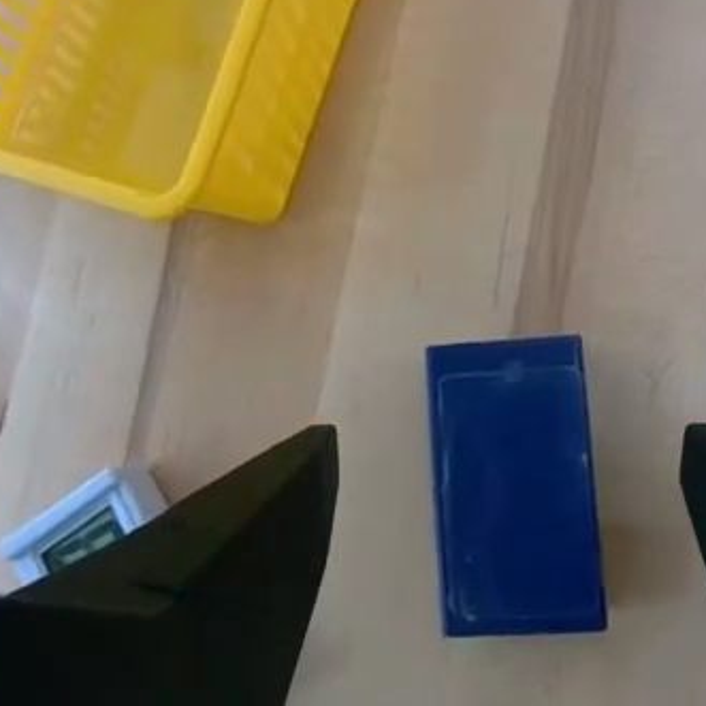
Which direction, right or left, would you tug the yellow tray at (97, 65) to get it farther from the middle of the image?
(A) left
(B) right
(A)
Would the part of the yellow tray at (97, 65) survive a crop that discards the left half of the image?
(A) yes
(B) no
(B)
